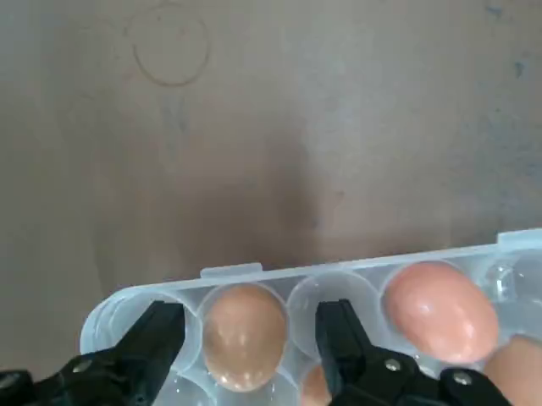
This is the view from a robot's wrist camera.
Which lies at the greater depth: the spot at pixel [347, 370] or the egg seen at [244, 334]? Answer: The egg seen at [244, 334].
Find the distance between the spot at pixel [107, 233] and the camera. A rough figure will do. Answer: ~8 inches.
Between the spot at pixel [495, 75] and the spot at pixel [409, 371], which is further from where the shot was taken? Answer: The spot at pixel [495, 75].
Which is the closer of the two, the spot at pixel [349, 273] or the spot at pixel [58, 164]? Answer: The spot at pixel [349, 273].
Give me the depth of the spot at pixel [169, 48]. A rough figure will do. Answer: ~7 inches.
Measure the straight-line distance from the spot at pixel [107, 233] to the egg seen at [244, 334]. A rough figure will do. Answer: ~4 inches.
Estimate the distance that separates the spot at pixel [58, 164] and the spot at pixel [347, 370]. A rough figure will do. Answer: ~7 inches.
